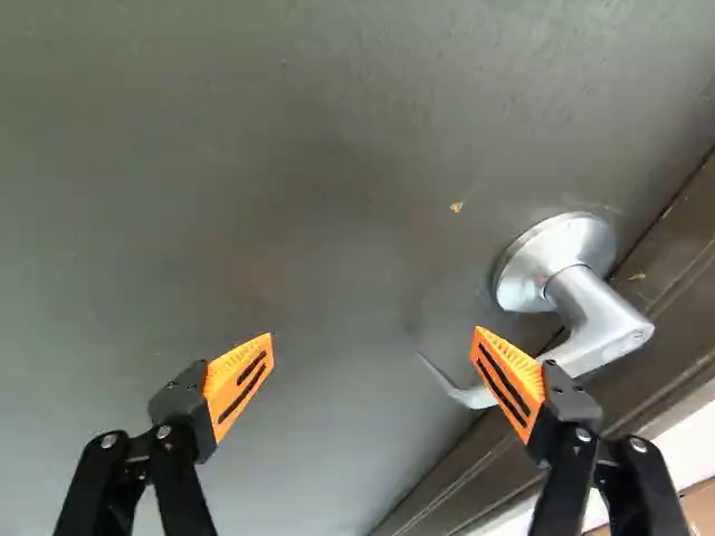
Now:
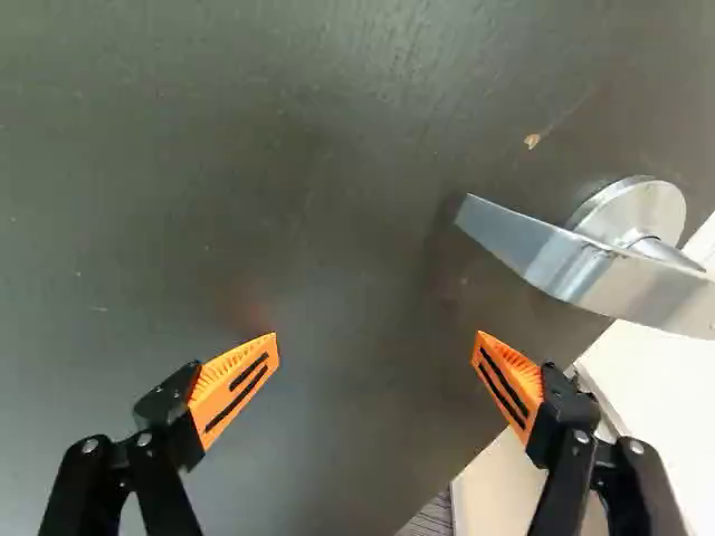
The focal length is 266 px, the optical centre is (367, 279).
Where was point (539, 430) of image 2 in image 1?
on the gripper
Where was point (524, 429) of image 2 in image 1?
on the gripper
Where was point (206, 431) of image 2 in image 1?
moved
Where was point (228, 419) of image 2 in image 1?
moved
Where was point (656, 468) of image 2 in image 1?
on the gripper
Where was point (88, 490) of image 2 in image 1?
on the gripper
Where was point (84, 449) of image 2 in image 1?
on the gripper
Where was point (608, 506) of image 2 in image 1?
on the gripper
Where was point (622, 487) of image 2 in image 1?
on the gripper
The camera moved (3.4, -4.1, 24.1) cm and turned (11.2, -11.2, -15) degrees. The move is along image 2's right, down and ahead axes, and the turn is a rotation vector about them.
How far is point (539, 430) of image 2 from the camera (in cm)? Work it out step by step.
Same point in image 1: it moves with the camera, so can't triangulate
Depth by eye ≈ 11.4 cm
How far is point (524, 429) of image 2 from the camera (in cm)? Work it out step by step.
Same point in image 1: it moves with the camera, so can't triangulate
Depth by eye ≈ 12.3 cm
